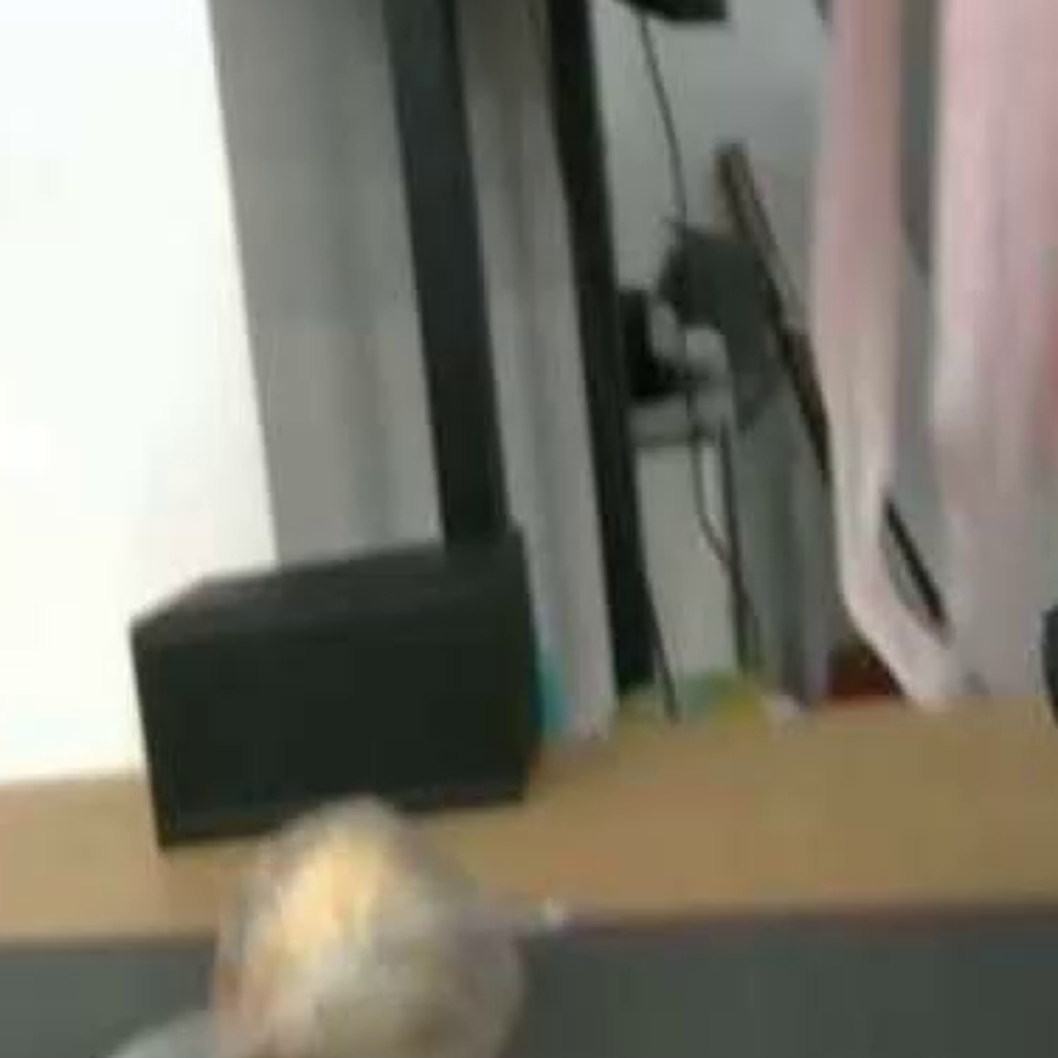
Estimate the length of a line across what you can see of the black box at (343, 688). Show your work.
Real size ~ 20.8 cm
Endpoints: (143, 715), (536, 664)
Size in the image = sqrt((536 - 143)**2 + (715 - 664)**2) = 396 px
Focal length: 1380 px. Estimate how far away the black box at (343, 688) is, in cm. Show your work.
Distance = focal length * real size / size in the image = 1380 * 20.8 / 396 = 72.5 cm
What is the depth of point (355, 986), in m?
0.44
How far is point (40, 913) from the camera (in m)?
0.70
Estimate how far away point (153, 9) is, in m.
0.84
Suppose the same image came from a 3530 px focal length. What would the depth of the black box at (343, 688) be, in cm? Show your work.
Distance = focal length * real size / size in the image = 3530 * 20.8 / 396 = 185.4 cm
